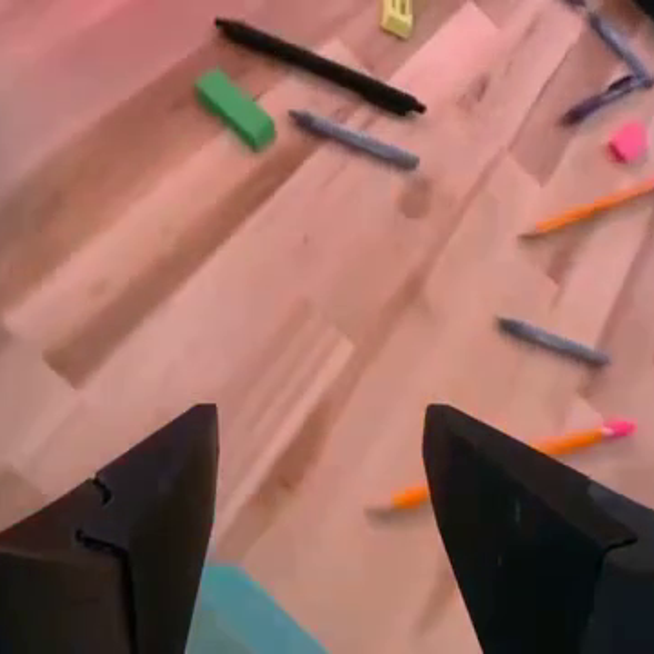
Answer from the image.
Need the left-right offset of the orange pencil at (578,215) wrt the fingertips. Around 20.3 centimetres right.
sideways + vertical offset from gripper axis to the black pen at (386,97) The gripper should go 5.8 centimetres right and 6.9 centimetres up.
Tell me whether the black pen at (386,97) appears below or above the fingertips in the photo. In the photo, the black pen at (386,97) is above the fingertips.
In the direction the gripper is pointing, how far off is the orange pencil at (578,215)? Looks like 32.5 centimetres.
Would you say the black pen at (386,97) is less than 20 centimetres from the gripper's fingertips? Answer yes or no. no
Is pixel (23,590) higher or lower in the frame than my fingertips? In the frame, pixel (23,590) appears lower than the fingertips.
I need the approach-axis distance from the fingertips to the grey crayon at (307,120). Approximately 27.0 centimetres.
